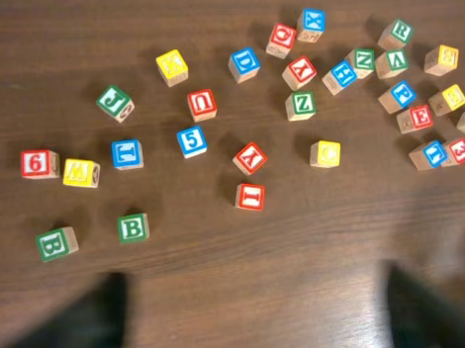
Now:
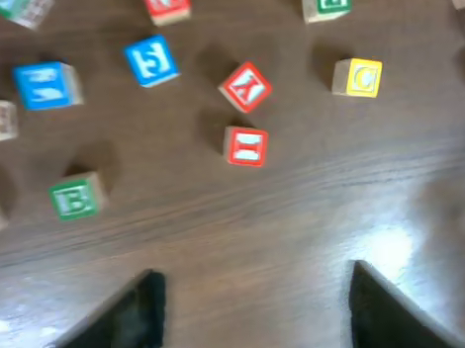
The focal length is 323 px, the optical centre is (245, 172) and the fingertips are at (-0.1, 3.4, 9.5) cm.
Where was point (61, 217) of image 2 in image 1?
[122, 240]
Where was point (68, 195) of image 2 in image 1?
[129, 224]
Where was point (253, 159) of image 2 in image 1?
[255, 205]
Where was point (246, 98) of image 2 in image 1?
[251, 164]
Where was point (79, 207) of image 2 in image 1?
[135, 233]
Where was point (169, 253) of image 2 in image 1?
[192, 281]
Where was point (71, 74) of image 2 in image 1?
[141, 149]
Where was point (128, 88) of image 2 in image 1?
[173, 159]
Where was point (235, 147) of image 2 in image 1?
[243, 196]
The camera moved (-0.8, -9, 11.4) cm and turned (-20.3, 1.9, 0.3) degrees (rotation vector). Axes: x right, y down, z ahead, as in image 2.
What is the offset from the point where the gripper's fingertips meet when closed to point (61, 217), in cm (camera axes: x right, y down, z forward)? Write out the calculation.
Match in image 1: (122, 240)
Lens distortion: small
Without the rotation = (122, 240) rotated by (20.3, -1.9, -0.3) degrees = (111, 125)
Parallax in y = 125 − 217 = -92 px
Pixels from centre = 125 − 172 = -47 px
Depth = (focal length × move down − pixels from centre × move ahead) / parallax = (323 × (-9) − (-47) × 11.4) / (-92) = (-2907 − (-535.8)) / (-92) = -2371.2 / (-92) = 25.8 cm
Right of the camera ≈ -14.9 cm
Down from the camera ≈ 3.7 cm
From the fingertips = (right, down, depth) − fingertips = (-14.9, 3.7, 25.8) − (-0.1, 3.4, 9.5) = (-14.8, 0.3, 16.3) cm
Between the fingers? no
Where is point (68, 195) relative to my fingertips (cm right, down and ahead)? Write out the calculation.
Match in image 1: (129, 224)
Lens distortion: small
Without the rotation = (129, 224) rotated by (20.3, -1.9, -0.3) degrees = (116, 109)
Parallax in y = 109 − 195 = -86 px
Pixels from centre = 109 − 172 = -63 px
Depth = (focal length × move down − pixels from centre × move ahead) / parallax = (323 × (-9) − (-63) × 11.4) / (-86) = (-2907 − (-718.2)) / (-86) = -2188.8 / (-86) = 25.5 cm
Right of the camera = (x − centre x) × depth / focal length = (68 − 245) × 25.5 / 323 = -14.0 cm
Down from the camera = (y − centre y) × depth / focal length = (195 − 172) × 25.5 / 323 = 1.8 cm
From the fingertips = (right, down, depth) − fingertips = (-14.0, 1.8, 25.5) − (-0.1, 3.4, 9.5) = (-13.9, -1.6, 16.0) cm
Between the fingers? no
